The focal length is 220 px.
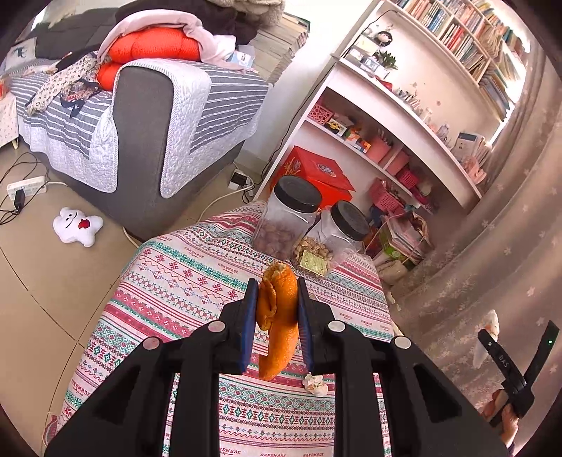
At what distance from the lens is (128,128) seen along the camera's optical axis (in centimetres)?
35.0

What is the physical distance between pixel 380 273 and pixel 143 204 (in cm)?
114.4

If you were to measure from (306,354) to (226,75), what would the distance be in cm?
58.2

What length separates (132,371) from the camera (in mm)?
48

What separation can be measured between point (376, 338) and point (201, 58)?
33.65 inches

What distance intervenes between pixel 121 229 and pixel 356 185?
124.9 cm

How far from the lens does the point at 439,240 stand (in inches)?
36.89

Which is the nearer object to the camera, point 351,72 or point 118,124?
point 118,124

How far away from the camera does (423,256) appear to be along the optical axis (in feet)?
3.155

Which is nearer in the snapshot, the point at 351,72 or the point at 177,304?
the point at 177,304

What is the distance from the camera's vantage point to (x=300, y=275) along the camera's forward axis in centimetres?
46.6

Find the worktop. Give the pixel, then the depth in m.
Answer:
(183, 274), 0.338 m

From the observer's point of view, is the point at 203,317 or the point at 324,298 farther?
the point at 324,298

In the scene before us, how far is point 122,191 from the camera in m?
0.462

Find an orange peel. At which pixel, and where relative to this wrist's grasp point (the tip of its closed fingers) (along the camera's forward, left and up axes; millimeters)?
[279, 316], offset (-30, -1, -6)

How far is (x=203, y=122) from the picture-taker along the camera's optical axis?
0.459 meters

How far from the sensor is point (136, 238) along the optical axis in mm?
585

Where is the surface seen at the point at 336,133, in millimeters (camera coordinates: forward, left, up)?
(936, -287, 479)

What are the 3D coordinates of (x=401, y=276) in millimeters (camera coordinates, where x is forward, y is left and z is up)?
(1015, -675, -234)
